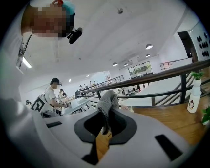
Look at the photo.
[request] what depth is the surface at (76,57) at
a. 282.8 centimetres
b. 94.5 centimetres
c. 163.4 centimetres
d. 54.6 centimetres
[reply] a
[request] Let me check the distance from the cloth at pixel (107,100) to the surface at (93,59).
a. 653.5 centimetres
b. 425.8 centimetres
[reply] b
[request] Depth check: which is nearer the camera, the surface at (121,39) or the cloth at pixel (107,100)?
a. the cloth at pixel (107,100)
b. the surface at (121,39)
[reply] a
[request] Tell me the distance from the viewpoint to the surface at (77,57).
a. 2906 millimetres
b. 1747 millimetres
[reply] a
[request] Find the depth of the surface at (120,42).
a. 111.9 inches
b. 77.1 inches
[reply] a
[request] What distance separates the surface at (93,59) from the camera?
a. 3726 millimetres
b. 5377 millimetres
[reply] a
